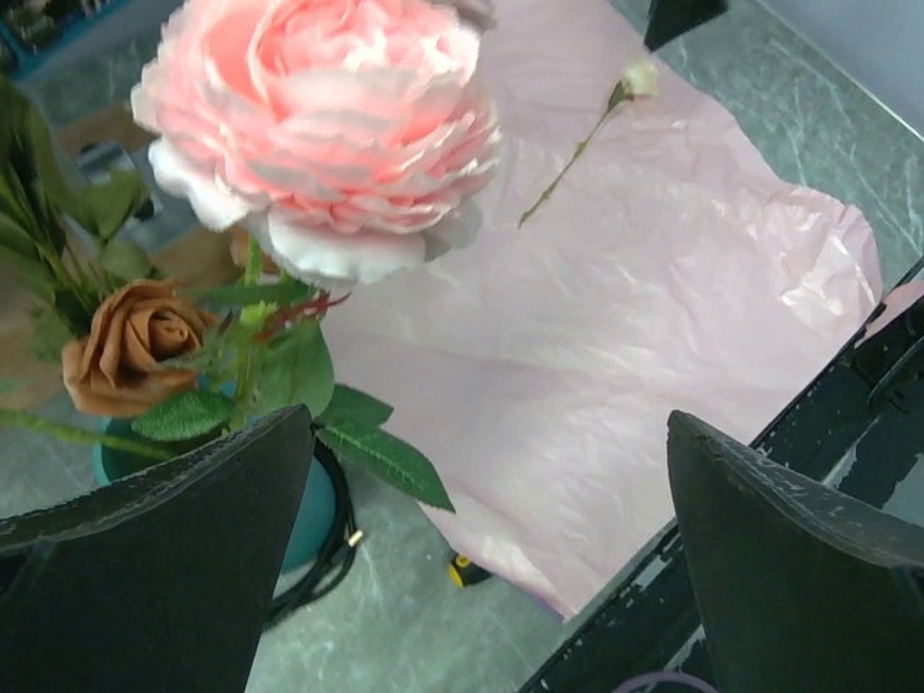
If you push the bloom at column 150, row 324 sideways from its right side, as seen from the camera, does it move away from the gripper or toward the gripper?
away from the gripper
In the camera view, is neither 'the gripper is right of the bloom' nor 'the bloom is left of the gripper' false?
yes
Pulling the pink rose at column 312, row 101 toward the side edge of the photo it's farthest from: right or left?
right
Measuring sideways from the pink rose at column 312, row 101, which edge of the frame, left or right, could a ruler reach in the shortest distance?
left
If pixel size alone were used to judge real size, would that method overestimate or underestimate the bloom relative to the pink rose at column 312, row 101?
underestimate
